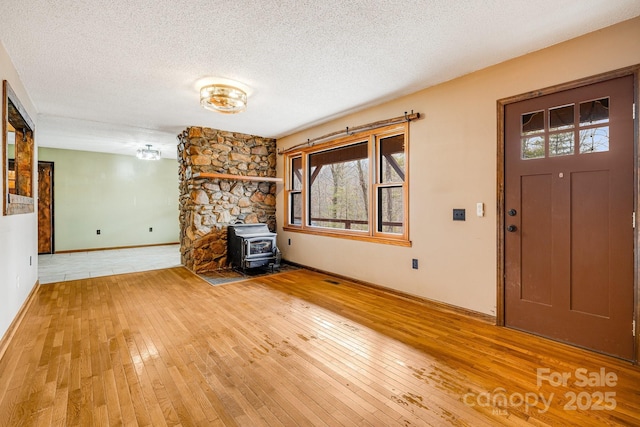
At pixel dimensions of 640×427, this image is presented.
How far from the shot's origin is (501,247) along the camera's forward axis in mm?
2756

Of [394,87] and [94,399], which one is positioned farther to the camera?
[394,87]

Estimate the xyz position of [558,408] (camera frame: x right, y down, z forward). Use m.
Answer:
(1.32, 1.08, 1.64)

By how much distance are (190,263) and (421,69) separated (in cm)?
455

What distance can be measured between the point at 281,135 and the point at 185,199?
83.0 inches

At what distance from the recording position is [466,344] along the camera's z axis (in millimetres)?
2383

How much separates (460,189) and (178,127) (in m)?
4.45

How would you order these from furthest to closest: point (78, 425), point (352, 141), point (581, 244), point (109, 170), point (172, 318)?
point (109, 170) > point (352, 141) > point (172, 318) > point (581, 244) > point (78, 425)

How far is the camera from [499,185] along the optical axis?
2.75m

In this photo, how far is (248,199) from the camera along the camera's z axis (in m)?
5.62

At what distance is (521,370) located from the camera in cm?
201

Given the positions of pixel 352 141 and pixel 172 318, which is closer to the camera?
pixel 172 318

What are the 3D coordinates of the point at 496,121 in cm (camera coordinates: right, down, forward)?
(166, -87, 277)

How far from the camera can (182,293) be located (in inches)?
151

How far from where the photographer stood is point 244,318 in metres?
2.97

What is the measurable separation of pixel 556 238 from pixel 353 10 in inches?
94.4

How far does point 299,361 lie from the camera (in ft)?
7.06

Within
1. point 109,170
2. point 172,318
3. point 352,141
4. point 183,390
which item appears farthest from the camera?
point 109,170

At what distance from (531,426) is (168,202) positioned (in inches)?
338

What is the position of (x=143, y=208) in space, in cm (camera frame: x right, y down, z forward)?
(-466, -13, 777)

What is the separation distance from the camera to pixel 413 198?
11.4ft

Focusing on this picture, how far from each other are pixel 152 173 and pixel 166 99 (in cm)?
497

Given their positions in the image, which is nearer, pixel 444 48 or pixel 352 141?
pixel 444 48
